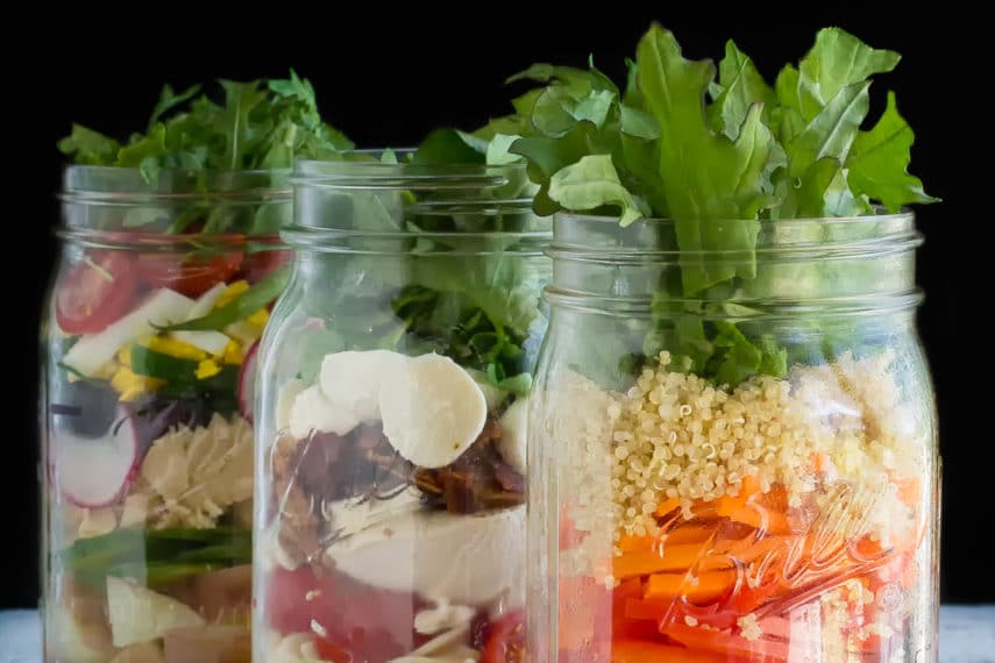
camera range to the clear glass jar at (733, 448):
0.534 m
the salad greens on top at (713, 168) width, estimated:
0.105 m
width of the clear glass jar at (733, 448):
0.097 m
